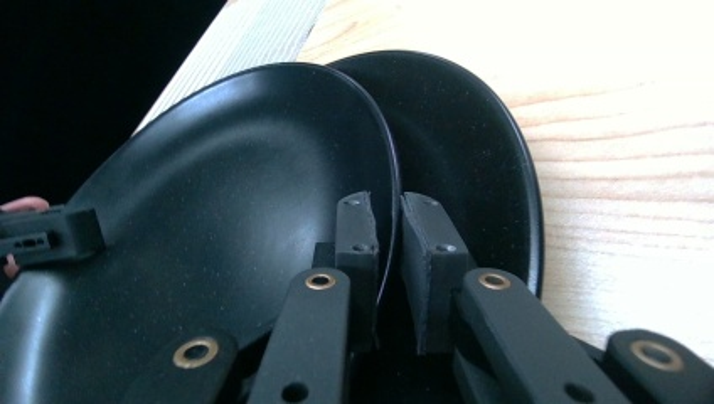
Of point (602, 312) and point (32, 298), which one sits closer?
point (602, 312)

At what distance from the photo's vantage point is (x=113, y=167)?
22.0 cm

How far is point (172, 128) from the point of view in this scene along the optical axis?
0.217 m

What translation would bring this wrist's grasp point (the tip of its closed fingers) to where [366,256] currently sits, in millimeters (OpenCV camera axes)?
(-7, 4, -40)

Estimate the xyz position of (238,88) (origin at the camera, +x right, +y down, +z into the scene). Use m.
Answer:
(-0.065, -0.062, 0.201)

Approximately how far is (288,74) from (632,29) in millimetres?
149

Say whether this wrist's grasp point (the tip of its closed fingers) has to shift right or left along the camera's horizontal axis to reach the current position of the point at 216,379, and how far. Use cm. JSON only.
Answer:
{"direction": "left", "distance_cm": 2.7}

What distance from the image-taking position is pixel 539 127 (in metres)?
0.146

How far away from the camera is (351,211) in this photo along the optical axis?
90 millimetres

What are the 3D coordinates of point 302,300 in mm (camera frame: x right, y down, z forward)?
(-9, 16, 61)

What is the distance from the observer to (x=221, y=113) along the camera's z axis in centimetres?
20.8

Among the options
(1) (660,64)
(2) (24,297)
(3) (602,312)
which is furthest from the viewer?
(2) (24,297)

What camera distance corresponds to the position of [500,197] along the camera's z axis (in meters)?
0.095

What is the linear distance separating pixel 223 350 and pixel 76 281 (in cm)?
20.3

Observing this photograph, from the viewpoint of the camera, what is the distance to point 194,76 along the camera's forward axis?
18.68 inches

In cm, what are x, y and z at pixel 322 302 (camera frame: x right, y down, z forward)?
(-0.6, 1.7, 6.1)

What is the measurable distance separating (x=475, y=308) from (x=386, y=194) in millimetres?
55

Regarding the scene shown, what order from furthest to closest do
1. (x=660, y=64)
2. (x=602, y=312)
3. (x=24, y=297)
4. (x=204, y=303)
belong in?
1. (x=24, y=297)
2. (x=204, y=303)
3. (x=660, y=64)
4. (x=602, y=312)

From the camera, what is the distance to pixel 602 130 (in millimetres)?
131

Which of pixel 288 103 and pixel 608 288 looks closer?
pixel 608 288

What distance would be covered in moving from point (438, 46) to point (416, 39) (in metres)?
0.022

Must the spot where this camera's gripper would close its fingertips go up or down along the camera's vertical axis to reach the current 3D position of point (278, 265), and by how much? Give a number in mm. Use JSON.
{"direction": "down", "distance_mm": 20}

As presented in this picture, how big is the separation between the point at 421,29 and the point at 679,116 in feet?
0.499

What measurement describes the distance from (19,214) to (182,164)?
88 mm

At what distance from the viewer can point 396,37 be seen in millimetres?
243

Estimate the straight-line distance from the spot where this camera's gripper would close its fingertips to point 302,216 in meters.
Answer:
0.058

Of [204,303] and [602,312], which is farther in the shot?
[204,303]
